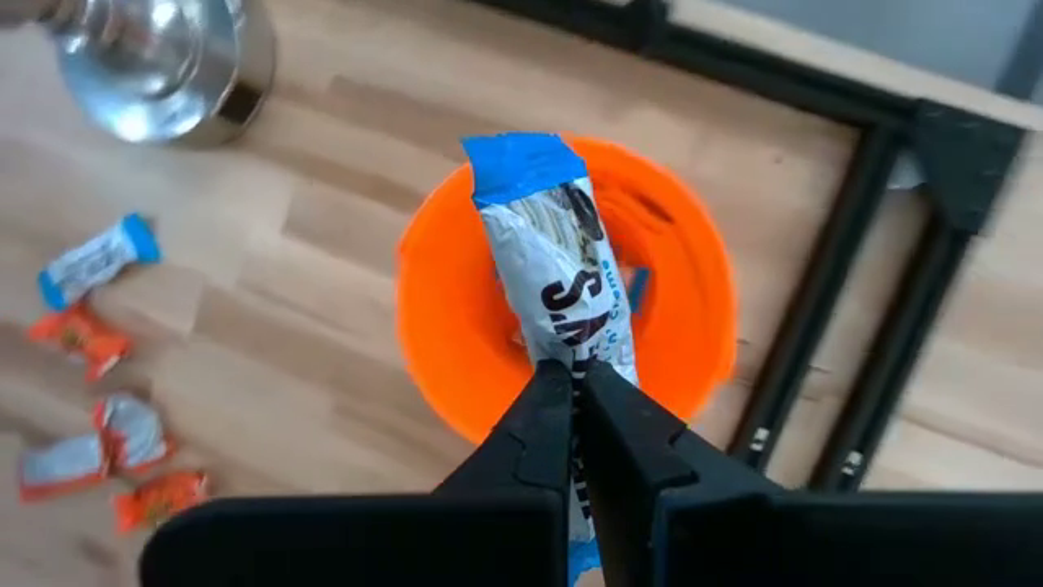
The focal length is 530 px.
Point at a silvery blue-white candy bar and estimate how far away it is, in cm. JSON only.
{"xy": [124, 245], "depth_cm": 36.4}
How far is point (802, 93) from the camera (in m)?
0.31
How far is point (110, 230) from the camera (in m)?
0.36
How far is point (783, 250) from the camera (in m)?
0.33
